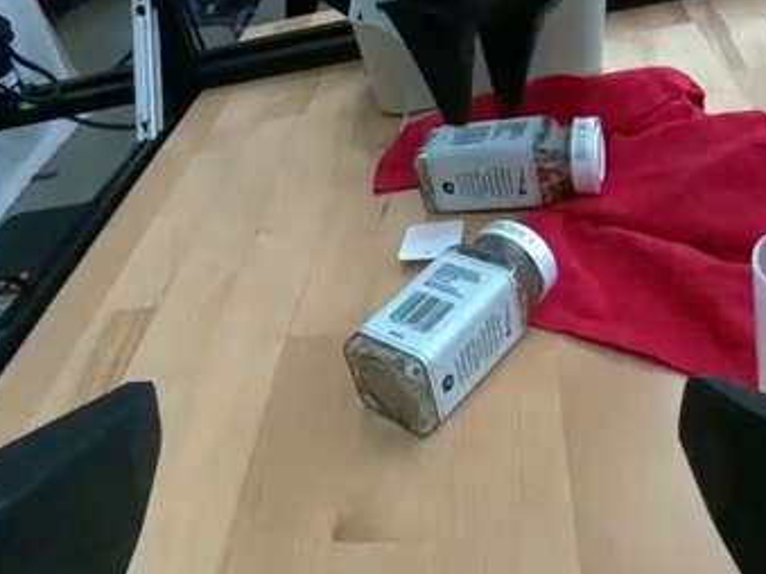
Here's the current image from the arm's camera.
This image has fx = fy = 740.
Question: Would the white cap at pixel <584, 145> mostly fit inside a crop of the image's right half?
Answer: Yes.

Question: If the white cap at pixel <584, 145> were pushed sideways toward the image's nearest edge, would it go left or right?
Answer: Right.

